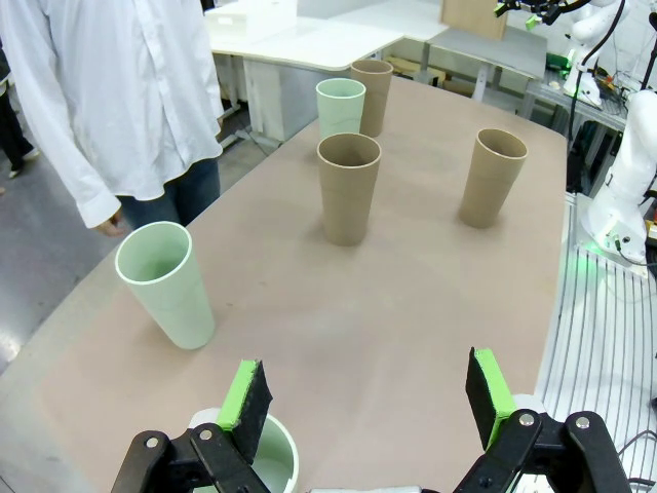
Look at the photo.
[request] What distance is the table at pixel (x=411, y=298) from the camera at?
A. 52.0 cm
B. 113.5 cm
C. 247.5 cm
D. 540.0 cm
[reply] A
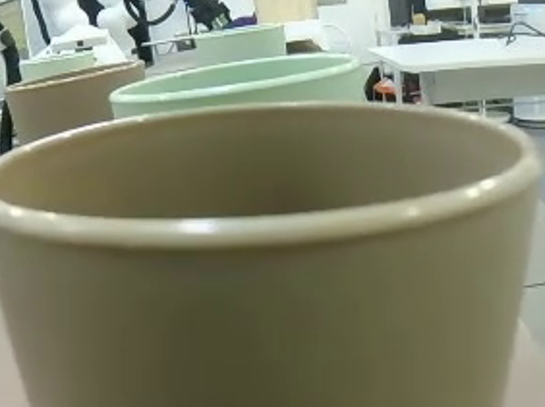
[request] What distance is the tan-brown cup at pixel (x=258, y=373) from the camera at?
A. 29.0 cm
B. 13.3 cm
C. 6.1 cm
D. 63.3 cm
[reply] C
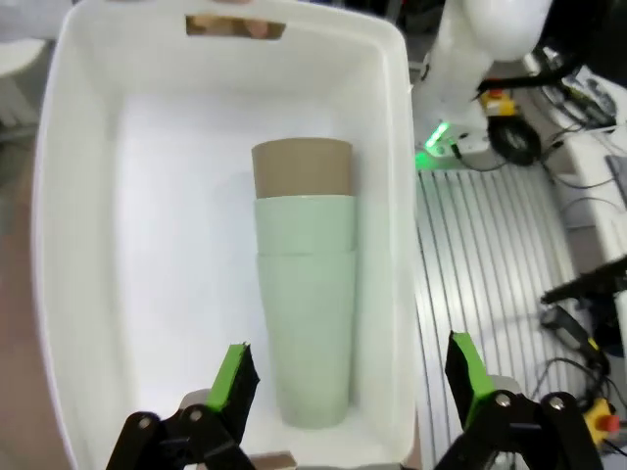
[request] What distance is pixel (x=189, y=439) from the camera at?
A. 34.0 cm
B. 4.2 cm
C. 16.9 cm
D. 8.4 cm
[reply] D
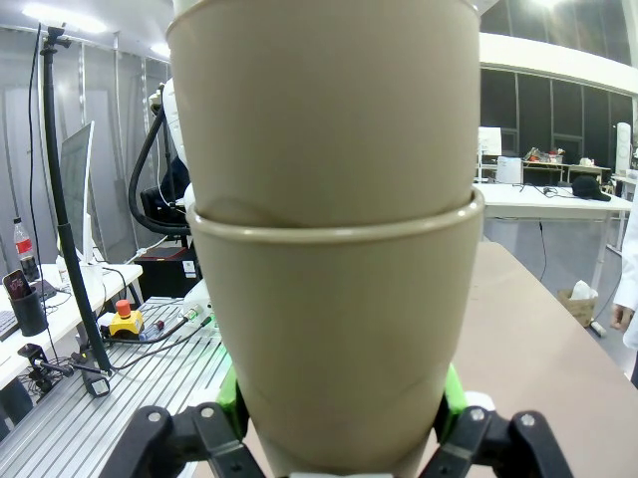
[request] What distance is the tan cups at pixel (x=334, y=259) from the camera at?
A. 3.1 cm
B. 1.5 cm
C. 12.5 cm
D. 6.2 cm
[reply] D
